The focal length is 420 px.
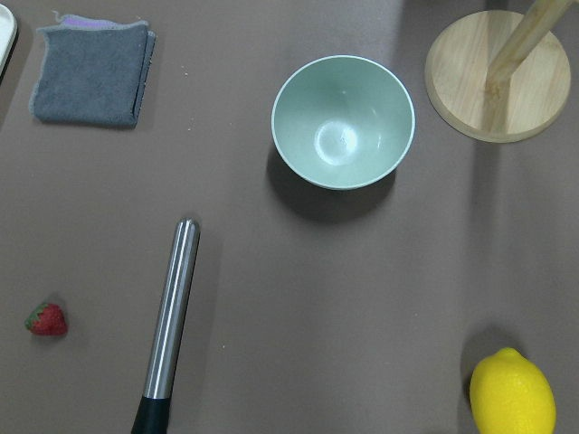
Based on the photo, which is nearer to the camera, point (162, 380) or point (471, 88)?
point (162, 380)

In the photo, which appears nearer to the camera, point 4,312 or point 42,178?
point 4,312

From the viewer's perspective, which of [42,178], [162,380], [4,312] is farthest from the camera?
[42,178]

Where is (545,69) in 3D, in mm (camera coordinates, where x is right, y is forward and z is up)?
(267, 436, 154)

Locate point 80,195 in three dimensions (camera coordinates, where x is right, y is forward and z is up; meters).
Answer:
(-0.228, 0.454, 0.022)

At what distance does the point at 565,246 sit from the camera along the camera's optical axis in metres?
0.410

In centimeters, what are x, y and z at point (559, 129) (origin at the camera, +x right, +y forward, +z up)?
(28.0, 43.4, 9.0)

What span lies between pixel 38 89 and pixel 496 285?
1.740ft

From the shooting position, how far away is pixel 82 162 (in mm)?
462

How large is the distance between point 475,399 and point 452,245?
5.56 inches

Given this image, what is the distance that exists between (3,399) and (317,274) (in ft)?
1.109

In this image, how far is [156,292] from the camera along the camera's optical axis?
0.427 meters

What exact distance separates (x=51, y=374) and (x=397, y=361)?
343 millimetres

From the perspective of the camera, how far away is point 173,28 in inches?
19.27

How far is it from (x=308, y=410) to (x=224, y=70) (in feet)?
1.211

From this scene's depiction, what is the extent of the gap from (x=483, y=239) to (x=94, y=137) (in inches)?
16.87

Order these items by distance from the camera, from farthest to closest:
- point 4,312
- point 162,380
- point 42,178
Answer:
1. point 42,178
2. point 4,312
3. point 162,380

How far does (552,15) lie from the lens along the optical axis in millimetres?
334

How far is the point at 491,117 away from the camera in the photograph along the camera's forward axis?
0.431m

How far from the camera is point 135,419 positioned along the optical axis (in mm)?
381

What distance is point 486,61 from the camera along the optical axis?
0.443m

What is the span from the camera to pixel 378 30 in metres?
0.472
